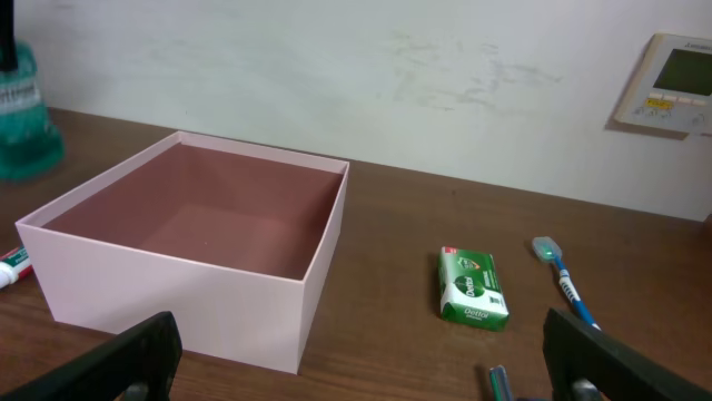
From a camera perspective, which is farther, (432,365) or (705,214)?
(705,214)

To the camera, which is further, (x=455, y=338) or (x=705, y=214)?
(x=705, y=214)

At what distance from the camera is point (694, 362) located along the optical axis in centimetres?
33.0

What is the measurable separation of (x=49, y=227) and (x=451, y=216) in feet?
1.417

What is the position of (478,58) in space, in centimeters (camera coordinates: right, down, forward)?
(18.7, -20.9, 53.3)

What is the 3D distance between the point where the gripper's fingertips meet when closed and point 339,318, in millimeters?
233

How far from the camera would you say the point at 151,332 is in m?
0.083

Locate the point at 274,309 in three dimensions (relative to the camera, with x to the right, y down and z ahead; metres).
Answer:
(-0.050, 0.069, 0.228)

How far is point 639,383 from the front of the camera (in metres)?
0.063

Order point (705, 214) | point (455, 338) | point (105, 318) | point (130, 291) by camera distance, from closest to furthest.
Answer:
1. point (130, 291)
2. point (105, 318)
3. point (455, 338)
4. point (705, 214)

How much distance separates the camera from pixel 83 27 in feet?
1.885

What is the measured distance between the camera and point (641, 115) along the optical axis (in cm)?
53.3

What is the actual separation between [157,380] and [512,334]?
32.0 centimetres

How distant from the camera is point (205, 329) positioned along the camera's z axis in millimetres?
248

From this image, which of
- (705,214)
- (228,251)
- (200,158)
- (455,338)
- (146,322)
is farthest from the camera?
(705,214)

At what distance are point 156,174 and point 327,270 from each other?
7.71 inches

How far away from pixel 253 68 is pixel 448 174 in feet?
1.211

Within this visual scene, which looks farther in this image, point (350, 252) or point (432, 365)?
point (350, 252)

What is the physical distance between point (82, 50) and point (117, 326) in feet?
1.796

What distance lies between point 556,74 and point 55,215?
0.615 m

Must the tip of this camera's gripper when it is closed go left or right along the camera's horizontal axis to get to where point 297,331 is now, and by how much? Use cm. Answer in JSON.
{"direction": "left", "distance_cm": 3.6}

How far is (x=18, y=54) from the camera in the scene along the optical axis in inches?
14.21

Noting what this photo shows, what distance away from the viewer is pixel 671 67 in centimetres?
49.7

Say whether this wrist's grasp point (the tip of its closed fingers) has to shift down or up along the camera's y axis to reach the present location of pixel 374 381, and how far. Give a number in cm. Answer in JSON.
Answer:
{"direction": "down", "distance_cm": 10.1}

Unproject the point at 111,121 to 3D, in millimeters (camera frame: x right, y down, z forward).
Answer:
(-421, -135, 626)

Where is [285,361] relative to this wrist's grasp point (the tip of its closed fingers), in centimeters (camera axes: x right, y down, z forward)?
(-4.7, 8.0, 16.0)

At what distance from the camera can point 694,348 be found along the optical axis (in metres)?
0.348
